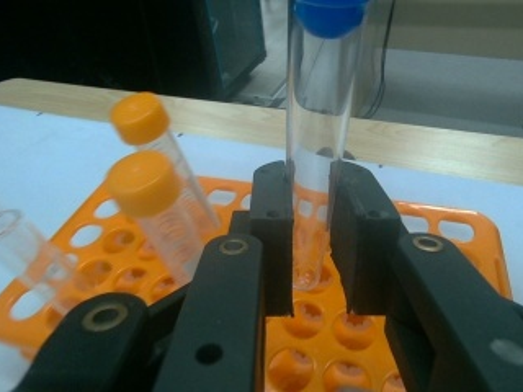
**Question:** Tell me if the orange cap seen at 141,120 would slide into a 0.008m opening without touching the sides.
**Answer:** nope

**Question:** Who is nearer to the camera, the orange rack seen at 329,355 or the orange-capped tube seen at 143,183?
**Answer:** Closer: the orange-capped tube

